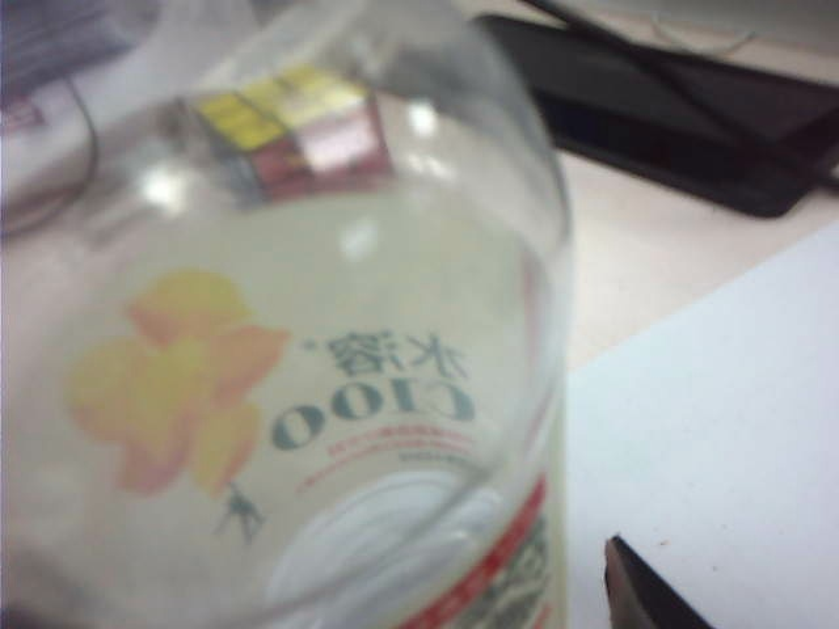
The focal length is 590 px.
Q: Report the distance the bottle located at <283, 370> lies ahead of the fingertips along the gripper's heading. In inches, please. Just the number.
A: 3.8
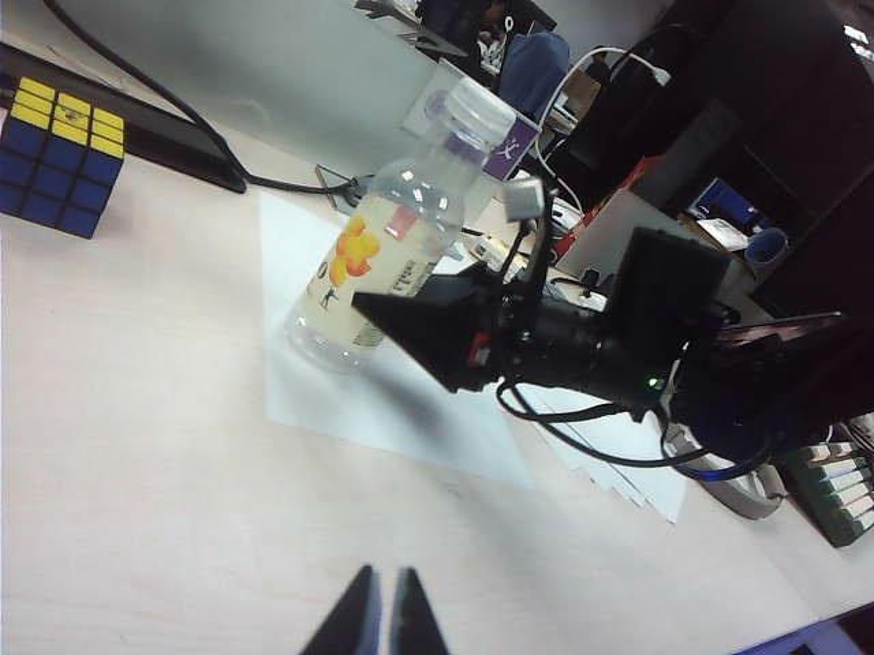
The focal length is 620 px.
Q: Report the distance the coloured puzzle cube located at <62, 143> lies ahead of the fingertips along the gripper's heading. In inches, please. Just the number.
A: 10.9
